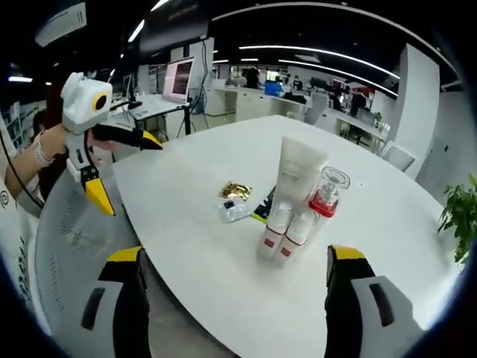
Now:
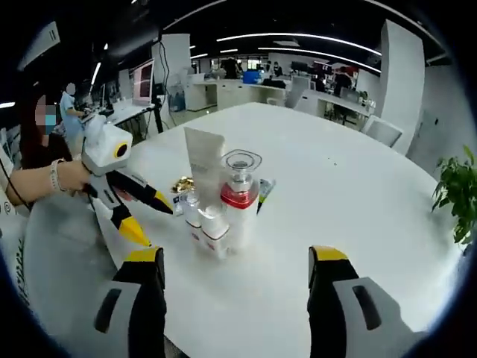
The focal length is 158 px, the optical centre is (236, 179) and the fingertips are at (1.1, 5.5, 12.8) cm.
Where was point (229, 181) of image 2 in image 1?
[321, 193]
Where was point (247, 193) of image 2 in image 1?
[332, 205]
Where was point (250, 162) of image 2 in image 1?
[342, 179]
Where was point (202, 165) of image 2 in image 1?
[295, 175]
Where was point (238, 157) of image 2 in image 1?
[333, 174]
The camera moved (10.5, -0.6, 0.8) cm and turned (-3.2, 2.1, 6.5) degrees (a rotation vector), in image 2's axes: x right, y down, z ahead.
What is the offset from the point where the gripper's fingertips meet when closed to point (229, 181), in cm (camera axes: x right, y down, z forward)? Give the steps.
Match in image 1: (321, 193)
Lens distortion: too large to triangulate
Estimated depth ≈ 16.9 cm
Right of the camera = (x − centre x) × depth ÷ focal length = (229 − 236) × 16.9 ÷ 158 = -0.7 cm
Down from the camera = (y − centre y) × depth ÷ focal length = (181 − 179) × 16.9 ÷ 158 = 0.2 cm
Offset = (right, down, depth) − fingertips = (-0.7, 0.2, 16.9) − (1.1, 5.5, 12.8) = (-1.8, -5.3, 4.1) cm
Would closing now pinch that exact spot? no
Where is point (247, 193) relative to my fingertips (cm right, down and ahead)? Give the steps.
Match in image 1: (332, 205)
Lens distortion: too large to triangulate
Estimated depth ≈ 16.7 cm
Right of the camera = (x − centre x) × depth ÷ focal length = (247 − 236) × 16.7 ÷ 158 = 1.2 cm
Down from the camera = (y − centre y) × depth ÷ focal length = (193 − 179) × 16.7 ÷ 158 = 1.5 cm
Offset = (right, down, depth) − fingertips = (1.2, 1.5, 16.7) − (1.1, 5.5, 12.8) = (0.1, -4.0, 3.9) cm
Would closing now pinch that exact spot? no
